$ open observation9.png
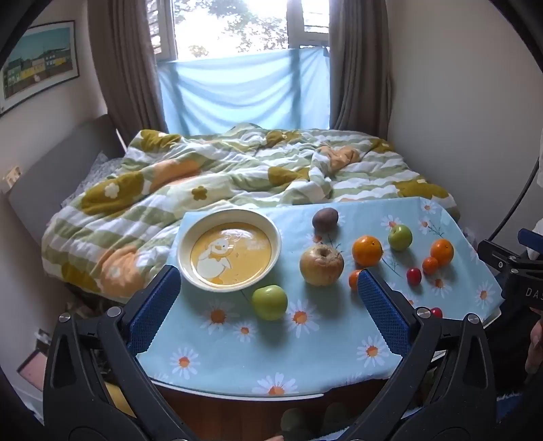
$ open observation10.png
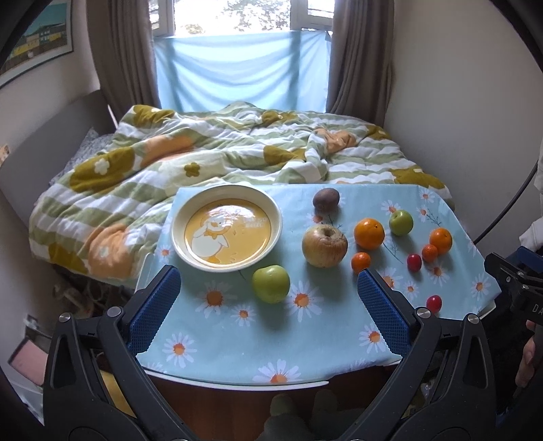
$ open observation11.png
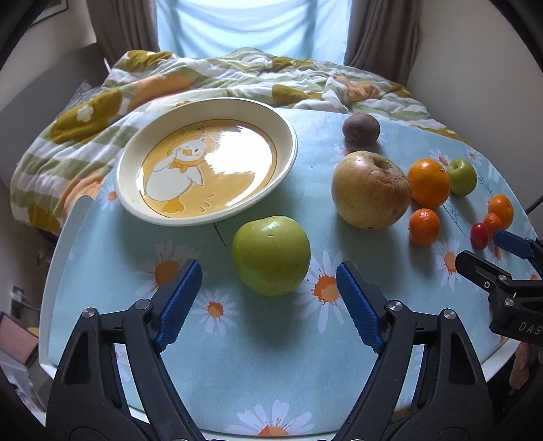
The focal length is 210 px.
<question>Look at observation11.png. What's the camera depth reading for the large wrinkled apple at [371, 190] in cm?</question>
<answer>14.2 cm</answer>
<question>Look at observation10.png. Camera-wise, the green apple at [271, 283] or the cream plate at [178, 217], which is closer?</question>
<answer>the green apple</answer>
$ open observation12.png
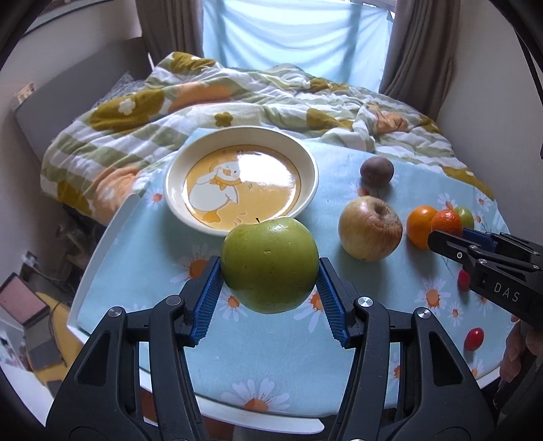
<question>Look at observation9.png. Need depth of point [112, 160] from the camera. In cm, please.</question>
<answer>110.5 cm</answer>
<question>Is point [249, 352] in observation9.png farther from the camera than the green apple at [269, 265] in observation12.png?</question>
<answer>yes</answer>
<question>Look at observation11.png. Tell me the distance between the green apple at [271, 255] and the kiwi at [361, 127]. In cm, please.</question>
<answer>20.9 cm</answer>
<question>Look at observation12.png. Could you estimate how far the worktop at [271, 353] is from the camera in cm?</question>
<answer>16.3 cm</answer>
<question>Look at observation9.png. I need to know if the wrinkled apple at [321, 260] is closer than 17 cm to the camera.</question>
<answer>no</answer>
